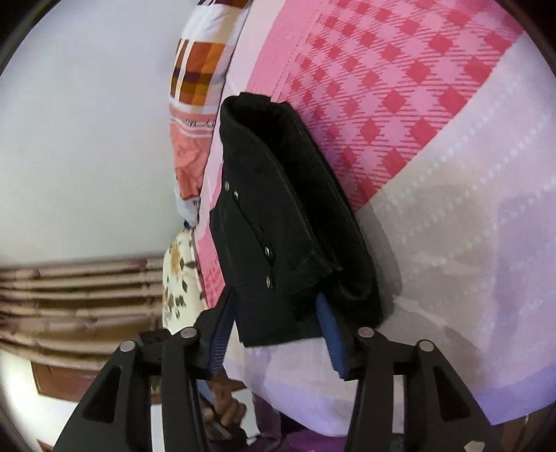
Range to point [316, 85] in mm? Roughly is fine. 145 millimetres
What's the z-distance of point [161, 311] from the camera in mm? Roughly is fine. 1088 millimetres
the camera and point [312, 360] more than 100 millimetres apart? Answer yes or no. yes
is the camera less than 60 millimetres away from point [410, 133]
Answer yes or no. no
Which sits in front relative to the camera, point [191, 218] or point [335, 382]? point [335, 382]
